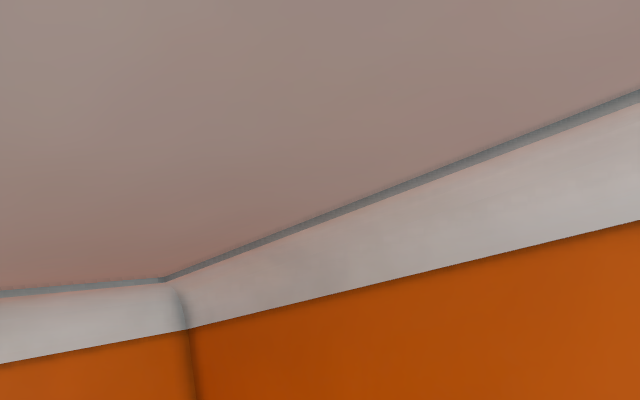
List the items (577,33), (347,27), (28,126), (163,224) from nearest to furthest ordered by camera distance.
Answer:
(347,27) → (28,126) → (577,33) → (163,224)

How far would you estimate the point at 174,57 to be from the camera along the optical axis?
191 millimetres

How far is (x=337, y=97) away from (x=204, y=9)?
106 mm

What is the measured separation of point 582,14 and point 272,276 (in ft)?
1.851

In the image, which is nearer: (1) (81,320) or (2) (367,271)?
(2) (367,271)

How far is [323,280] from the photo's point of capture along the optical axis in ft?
2.128

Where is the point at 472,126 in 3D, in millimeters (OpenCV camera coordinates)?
(119, -58, 352)

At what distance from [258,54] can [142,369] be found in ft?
2.475

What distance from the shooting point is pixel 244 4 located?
168mm

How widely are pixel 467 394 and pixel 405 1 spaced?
46.4 cm

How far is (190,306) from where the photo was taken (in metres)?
0.855

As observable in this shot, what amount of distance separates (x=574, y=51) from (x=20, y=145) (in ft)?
1.024

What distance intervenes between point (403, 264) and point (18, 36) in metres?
0.477

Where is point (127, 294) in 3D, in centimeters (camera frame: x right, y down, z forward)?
(-32.9, 16.2, 77.0)

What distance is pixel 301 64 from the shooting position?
0.709 ft

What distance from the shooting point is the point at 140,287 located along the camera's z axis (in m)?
0.768

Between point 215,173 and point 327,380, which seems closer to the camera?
point 215,173

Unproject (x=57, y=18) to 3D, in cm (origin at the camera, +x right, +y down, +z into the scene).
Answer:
(-9.1, -6.3, 15.6)

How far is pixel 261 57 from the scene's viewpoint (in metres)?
0.204

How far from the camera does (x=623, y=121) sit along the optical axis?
0.377 metres

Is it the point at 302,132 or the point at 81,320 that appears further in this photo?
the point at 81,320

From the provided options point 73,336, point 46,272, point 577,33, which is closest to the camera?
point 577,33

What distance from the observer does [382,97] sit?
269 mm
